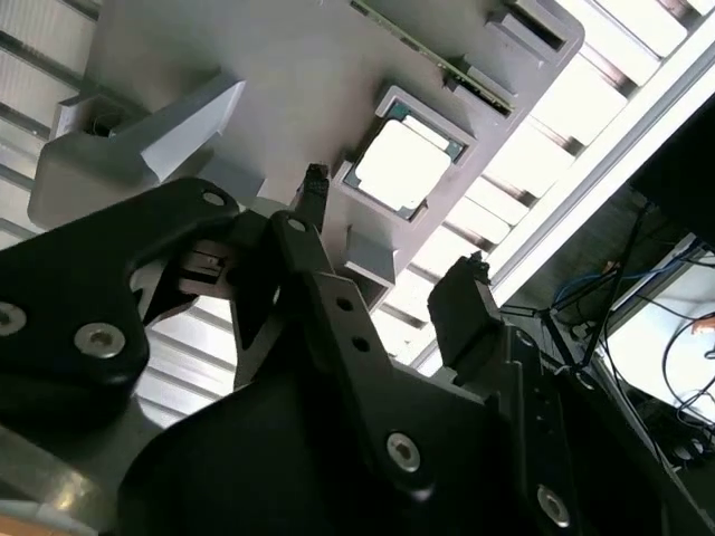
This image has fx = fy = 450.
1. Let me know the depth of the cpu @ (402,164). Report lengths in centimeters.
24.6 cm
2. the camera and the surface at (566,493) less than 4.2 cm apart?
No
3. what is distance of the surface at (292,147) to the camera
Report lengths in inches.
10.1 in
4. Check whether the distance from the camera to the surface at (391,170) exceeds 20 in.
No
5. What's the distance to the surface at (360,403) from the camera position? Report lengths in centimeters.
6.8 cm
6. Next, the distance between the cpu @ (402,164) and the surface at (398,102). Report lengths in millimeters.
33 mm
